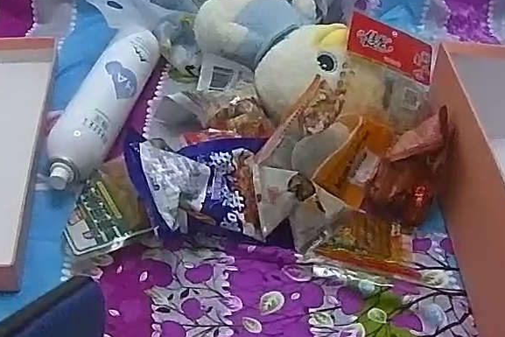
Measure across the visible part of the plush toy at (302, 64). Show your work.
Real size ≈ 10.5 cm
Edge pixels: (257, 93), (347, 37)
Size in the image = sqrt((347 - 257)^2 + (93 - 37)^2) = 106 px
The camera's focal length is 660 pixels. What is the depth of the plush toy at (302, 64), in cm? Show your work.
Depth = focal length * real size / size in the image = 660 * 10.5 / 106 = 65.4 cm
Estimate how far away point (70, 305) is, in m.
0.118
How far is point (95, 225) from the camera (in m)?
0.518
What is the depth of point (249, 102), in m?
0.639
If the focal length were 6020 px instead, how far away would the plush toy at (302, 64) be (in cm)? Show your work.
Depth = focal length * real size / size in the image = 6020 * 10.5 / 106 = 596.3 cm
